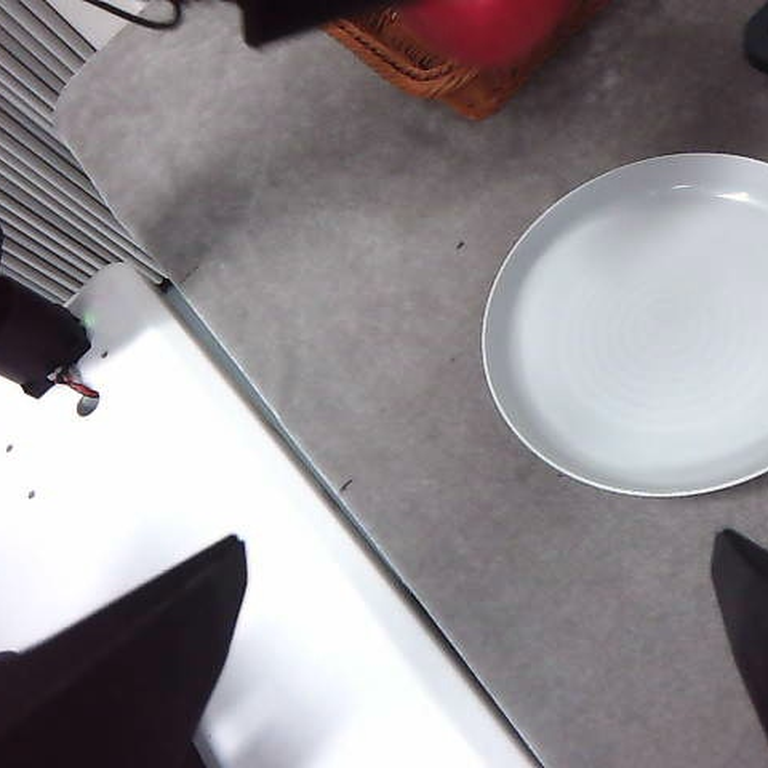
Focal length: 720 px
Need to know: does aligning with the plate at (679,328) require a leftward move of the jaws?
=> no
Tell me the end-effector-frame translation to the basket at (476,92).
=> 0.003 meters left, then 0.077 meters up, then 0.373 meters forward
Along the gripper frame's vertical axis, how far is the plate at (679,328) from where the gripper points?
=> 0.034 meters down
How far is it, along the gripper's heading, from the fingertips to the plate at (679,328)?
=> 0.242 meters
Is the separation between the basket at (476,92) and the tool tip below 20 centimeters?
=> no
